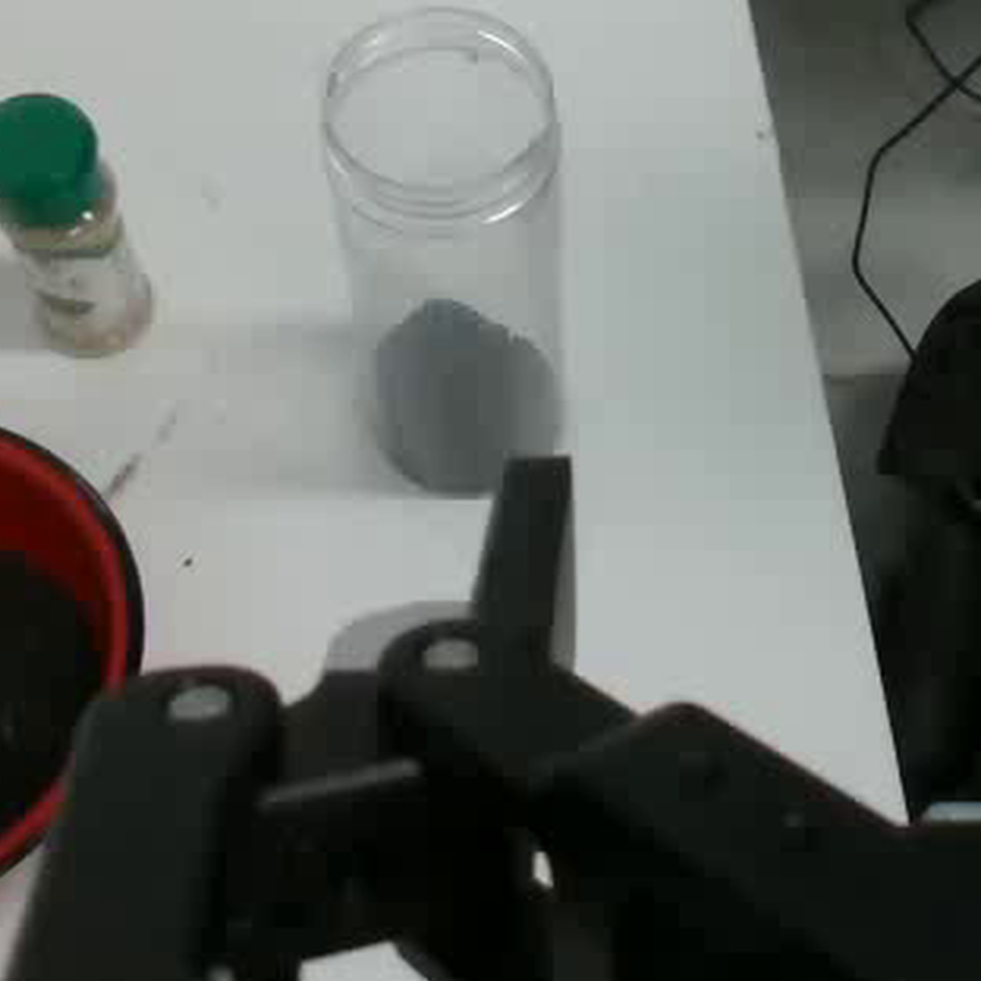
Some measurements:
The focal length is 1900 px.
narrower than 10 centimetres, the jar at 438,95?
yes
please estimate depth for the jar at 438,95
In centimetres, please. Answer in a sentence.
Along the camera's viewing axis, the jar at 438,95 is 50.6 centimetres out.
